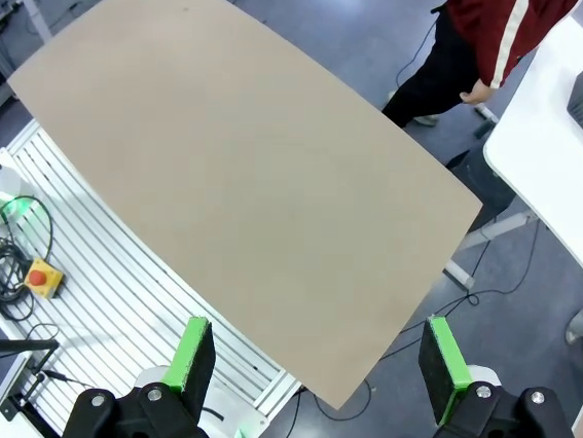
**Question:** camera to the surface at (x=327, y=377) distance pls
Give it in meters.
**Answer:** 0.695 m

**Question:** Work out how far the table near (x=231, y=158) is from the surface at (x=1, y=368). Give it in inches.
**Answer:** 30.8 in

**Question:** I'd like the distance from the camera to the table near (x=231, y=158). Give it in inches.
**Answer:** 31.2 in

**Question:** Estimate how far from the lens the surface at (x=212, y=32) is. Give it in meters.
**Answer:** 0.885 m

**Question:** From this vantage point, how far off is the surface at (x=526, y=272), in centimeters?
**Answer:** 178.4 cm

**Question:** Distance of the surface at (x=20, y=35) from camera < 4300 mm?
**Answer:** yes

